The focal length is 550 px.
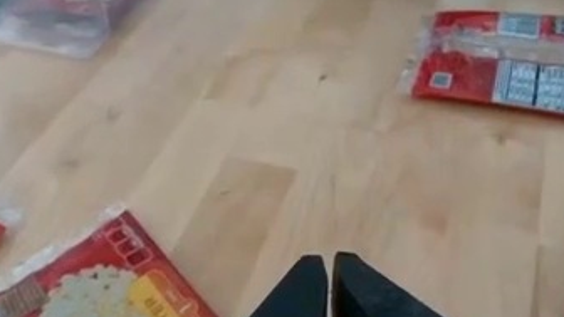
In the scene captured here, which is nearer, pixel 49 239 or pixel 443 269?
pixel 443 269

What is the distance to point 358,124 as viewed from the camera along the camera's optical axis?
0.358 m

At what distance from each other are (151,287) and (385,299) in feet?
0.689

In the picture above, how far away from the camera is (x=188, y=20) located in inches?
18.46

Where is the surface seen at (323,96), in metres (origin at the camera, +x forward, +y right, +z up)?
(0.382, 0.029, 0.043)

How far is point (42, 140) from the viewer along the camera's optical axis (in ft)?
1.241

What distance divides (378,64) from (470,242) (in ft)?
0.540

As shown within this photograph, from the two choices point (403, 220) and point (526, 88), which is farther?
point (526, 88)

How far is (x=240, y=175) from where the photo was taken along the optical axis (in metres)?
0.336

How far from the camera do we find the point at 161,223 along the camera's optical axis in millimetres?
315

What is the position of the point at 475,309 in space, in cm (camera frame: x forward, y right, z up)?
(25.8, 9.3, -7.3)

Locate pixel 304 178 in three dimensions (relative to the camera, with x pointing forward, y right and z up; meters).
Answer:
(0.329, 0.014, -0.013)

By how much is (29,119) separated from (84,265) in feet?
0.529

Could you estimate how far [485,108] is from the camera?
1.170 feet

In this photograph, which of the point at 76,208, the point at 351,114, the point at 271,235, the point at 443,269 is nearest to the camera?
the point at 443,269

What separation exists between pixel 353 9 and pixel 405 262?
0.250 meters

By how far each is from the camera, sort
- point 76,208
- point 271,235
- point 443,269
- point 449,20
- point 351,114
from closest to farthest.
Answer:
point 443,269 → point 271,235 → point 76,208 → point 351,114 → point 449,20

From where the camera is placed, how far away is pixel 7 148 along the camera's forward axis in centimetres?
37.6

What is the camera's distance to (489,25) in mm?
401

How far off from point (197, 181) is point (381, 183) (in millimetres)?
112

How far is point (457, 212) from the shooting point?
0.986 feet

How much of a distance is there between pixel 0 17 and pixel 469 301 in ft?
1.323

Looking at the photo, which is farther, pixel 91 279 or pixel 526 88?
pixel 526 88
